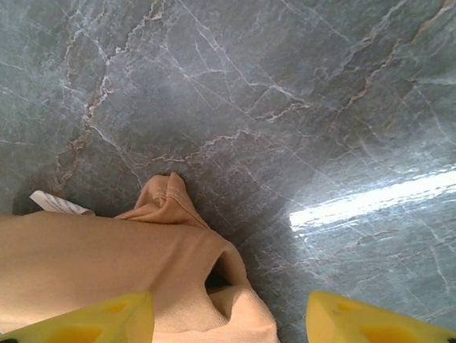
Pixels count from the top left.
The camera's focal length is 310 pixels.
Measured along the approach axis, the fingertips are short of the orange cloth at (x=130, y=262) by 3 centimeters.
Relative to my fingers, the orange cloth at (x=130, y=262) is on my left.
